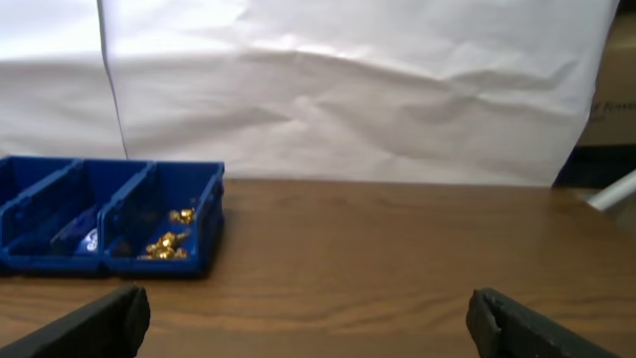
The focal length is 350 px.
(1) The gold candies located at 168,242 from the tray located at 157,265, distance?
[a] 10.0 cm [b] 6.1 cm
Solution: b
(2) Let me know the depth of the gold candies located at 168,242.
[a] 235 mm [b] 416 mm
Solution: b
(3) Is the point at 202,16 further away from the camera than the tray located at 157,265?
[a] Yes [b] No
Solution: a
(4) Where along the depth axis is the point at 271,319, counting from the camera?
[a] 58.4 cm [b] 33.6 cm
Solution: b
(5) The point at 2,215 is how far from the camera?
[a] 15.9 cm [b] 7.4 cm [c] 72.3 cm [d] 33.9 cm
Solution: d
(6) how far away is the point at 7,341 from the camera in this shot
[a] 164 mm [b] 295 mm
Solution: b
